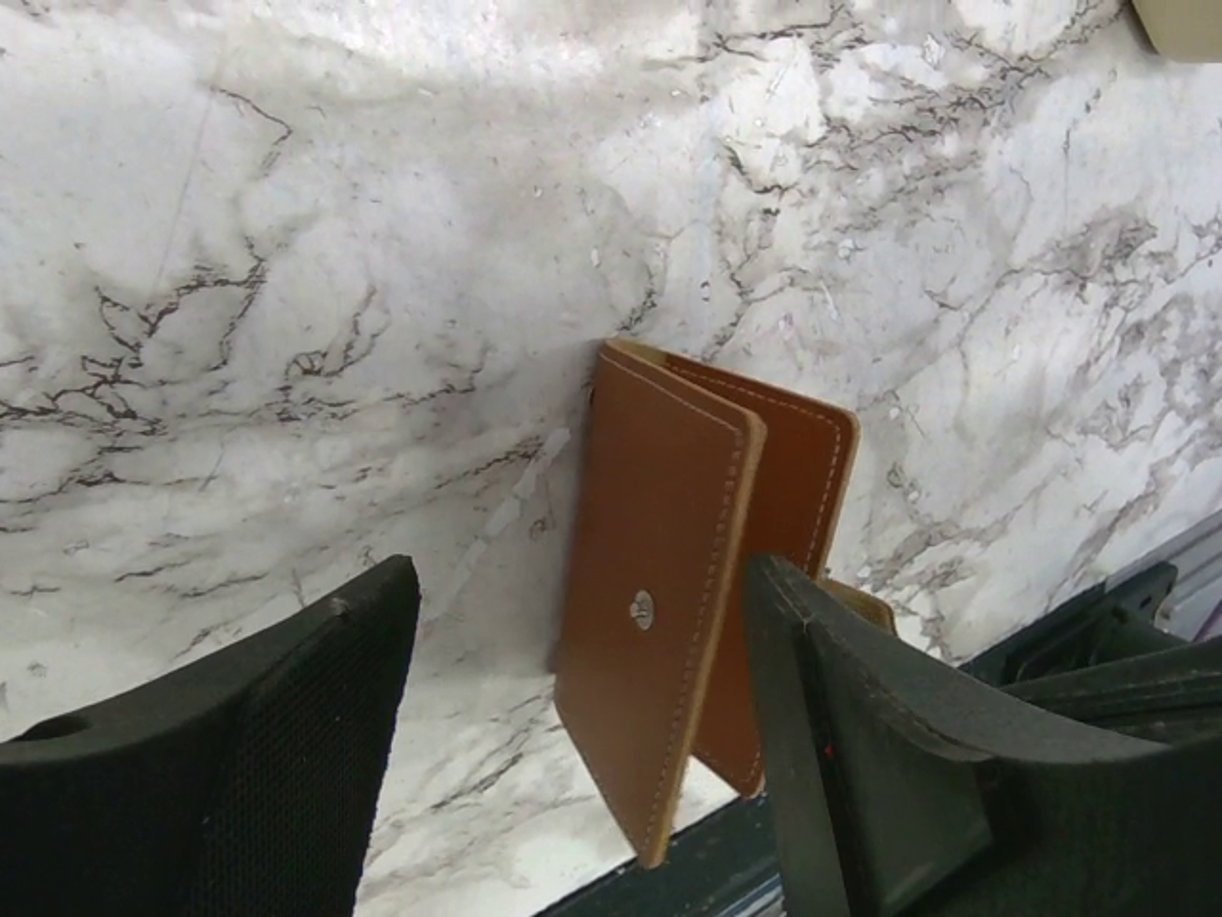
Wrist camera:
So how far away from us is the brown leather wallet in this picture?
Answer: 17.3 centimeters
